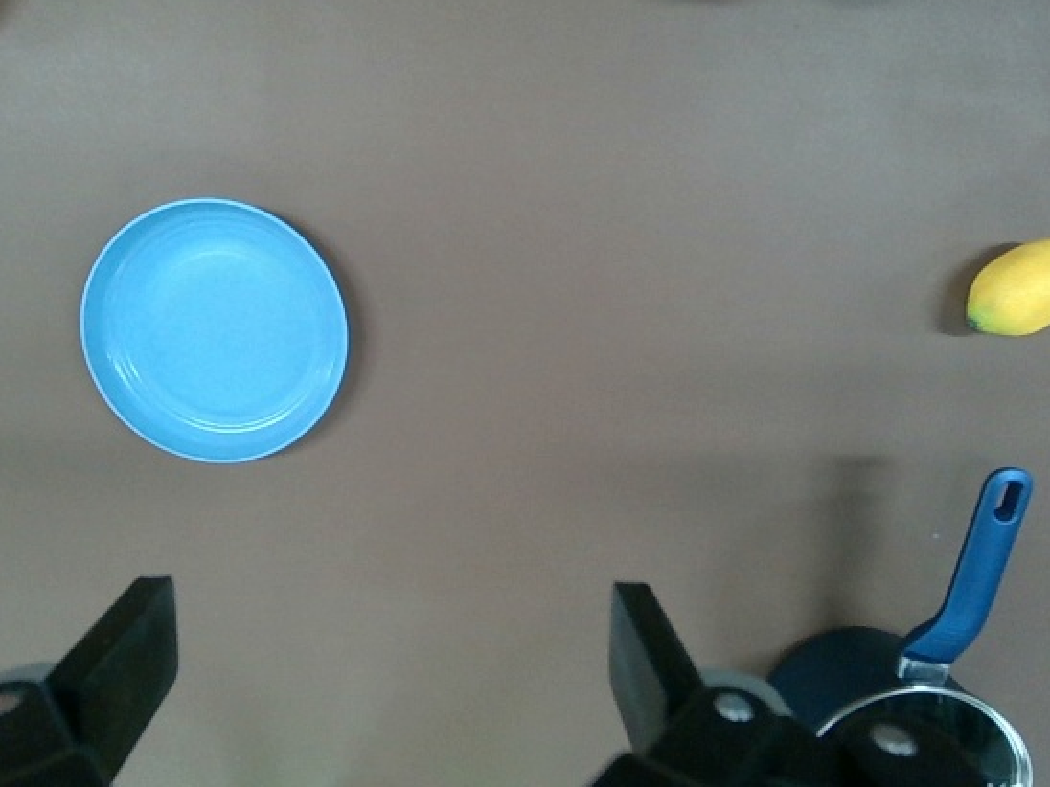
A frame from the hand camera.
Q1. Moving sideways, through which edge could the blue plate near (211, 307) leave the frame after the shorter trip: left or right?
A1. left

Q2. To reach the blue plate near (211, 307) from the image centre, should the gripper move towards or away from the image's left edge?
A2. towards

